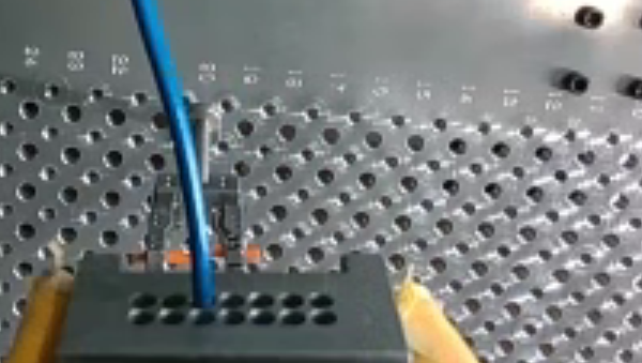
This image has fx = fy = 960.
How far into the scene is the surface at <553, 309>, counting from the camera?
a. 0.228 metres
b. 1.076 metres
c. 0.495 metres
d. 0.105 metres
c. 0.495 metres
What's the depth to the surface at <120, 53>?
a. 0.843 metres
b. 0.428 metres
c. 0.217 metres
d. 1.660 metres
b. 0.428 metres
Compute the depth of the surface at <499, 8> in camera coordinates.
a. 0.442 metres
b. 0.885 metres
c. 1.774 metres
a. 0.442 metres
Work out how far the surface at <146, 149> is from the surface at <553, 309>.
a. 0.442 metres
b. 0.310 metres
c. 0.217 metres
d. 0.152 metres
c. 0.217 metres
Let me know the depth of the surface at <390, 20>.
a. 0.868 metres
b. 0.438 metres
b. 0.438 metres
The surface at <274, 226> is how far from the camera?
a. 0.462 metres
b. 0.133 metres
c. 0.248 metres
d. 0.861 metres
a. 0.462 metres
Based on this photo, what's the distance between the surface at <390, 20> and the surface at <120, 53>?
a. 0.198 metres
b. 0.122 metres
b. 0.122 metres
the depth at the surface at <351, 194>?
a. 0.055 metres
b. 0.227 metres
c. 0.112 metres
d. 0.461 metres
d. 0.461 metres
